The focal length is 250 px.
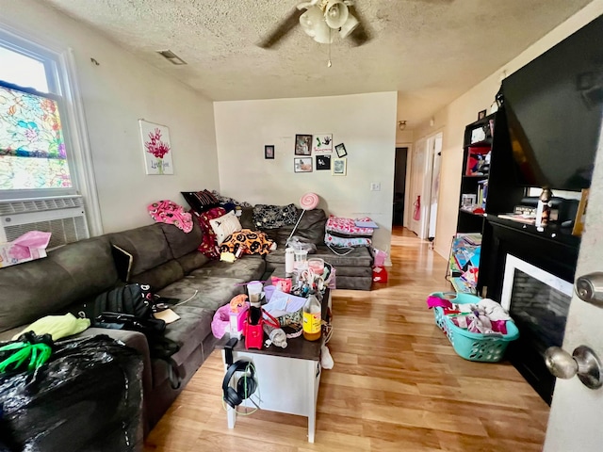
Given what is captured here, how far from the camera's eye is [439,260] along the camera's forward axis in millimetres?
3898

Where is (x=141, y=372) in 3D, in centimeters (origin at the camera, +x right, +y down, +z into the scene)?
(-70, 65, 112)

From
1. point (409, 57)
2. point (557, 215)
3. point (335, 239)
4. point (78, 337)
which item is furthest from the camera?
point (335, 239)

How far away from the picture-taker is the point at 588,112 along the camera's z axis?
52.1 inches

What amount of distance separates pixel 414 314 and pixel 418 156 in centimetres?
426

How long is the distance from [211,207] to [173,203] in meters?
0.59

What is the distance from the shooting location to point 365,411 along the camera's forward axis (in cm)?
141

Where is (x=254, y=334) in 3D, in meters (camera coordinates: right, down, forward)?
(-0.23, 0.53, 1.23)

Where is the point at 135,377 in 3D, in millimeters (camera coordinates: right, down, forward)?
(-696, 633, 1062)

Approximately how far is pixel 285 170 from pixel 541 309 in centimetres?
307

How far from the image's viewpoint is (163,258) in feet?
7.24

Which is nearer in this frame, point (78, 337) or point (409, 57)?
point (78, 337)

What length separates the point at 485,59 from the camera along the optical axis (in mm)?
2416

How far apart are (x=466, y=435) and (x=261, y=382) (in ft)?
3.51

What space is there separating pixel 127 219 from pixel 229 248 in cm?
100

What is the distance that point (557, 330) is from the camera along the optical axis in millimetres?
1542

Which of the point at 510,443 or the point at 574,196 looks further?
the point at 574,196

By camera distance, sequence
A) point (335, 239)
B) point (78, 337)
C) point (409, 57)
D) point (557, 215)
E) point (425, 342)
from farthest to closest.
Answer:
point (335, 239) > point (409, 57) > point (425, 342) > point (557, 215) > point (78, 337)

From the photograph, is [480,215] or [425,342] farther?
[480,215]

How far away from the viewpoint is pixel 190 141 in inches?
127

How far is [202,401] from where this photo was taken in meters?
1.49

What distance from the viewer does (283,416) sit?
1.39 m

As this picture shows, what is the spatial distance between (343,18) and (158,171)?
2207 millimetres
